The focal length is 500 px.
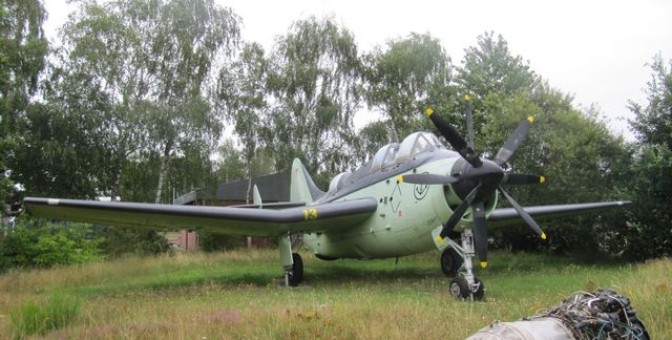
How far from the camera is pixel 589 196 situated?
16.2 meters

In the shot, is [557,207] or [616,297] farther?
[557,207]

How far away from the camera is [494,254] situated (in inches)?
792

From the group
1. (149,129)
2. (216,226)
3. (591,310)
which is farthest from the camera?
(149,129)

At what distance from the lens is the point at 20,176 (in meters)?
21.7

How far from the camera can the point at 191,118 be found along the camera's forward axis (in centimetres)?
2309

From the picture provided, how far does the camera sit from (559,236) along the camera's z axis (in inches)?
755

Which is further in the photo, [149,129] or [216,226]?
[149,129]

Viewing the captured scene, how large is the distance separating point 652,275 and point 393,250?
5442 mm

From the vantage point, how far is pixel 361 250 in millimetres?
13570

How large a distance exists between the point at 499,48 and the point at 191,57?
15.4 meters

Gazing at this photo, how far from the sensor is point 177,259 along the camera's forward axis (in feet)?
58.9

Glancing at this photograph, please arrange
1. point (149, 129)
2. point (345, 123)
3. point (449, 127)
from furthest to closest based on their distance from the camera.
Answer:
point (345, 123)
point (149, 129)
point (449, 127)

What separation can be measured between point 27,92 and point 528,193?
71.9 ft

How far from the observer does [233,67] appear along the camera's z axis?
26938 millimetres

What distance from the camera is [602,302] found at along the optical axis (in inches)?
180

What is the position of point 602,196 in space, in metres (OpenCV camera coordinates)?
(8.60, 0.87, 16.08)

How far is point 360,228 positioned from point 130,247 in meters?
11.9

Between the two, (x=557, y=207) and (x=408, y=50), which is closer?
(x=557, y=207)

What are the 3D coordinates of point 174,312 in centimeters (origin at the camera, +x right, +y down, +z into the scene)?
(-240, 212, 740)

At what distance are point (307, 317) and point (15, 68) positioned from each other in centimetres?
2158

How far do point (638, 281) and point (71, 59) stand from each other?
2378 cm

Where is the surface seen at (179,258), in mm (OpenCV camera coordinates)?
(-5779, 3266, 18312)
